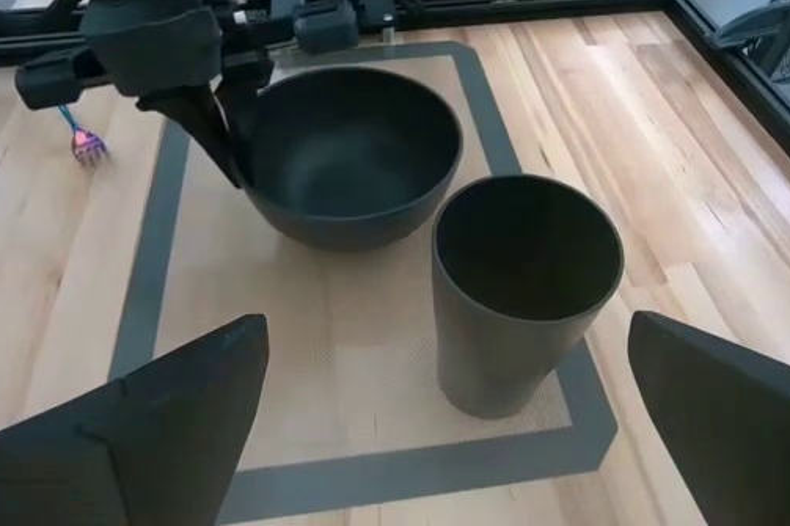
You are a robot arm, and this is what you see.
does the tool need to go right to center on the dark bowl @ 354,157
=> Nope.
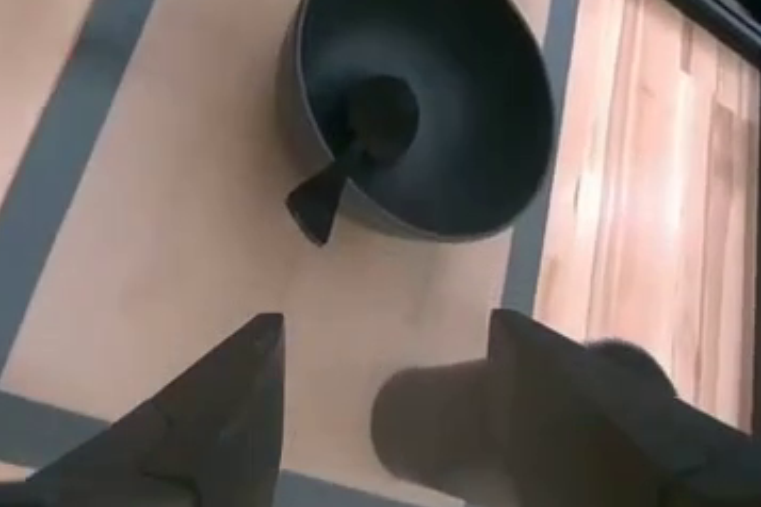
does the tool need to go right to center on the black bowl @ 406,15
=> Yep.
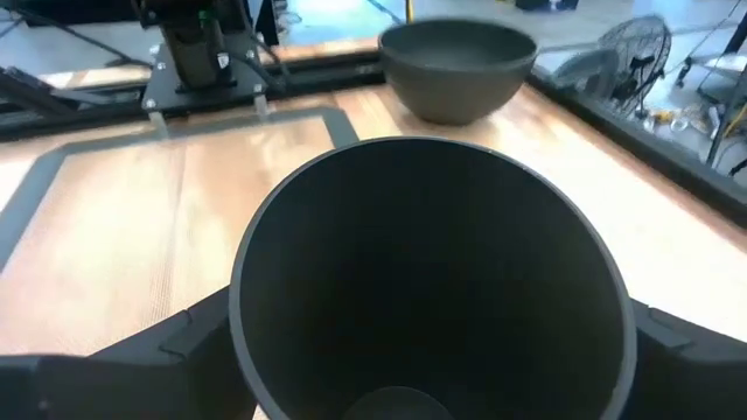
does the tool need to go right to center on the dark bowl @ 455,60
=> Yep.
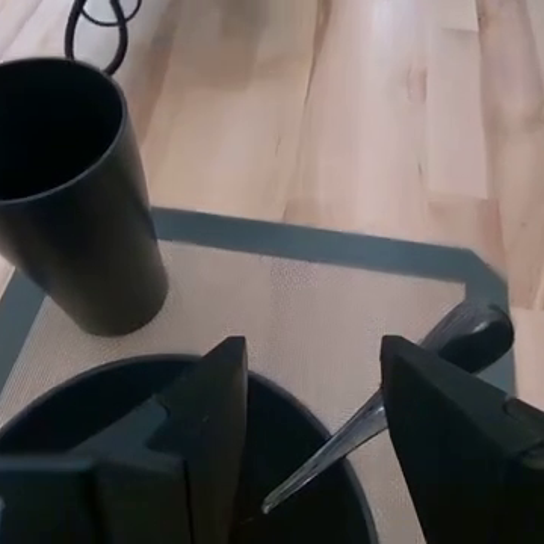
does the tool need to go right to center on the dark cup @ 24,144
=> Nope.
